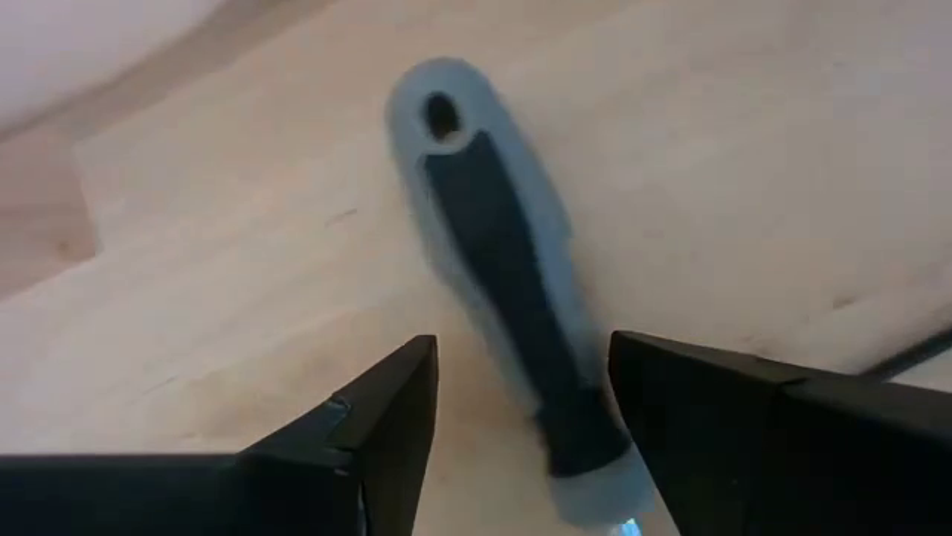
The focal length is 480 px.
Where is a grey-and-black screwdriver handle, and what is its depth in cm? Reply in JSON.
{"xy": [487, 207], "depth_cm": 9.2}
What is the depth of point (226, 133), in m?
0.127
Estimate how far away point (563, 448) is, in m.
0.097
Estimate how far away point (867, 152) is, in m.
0.109
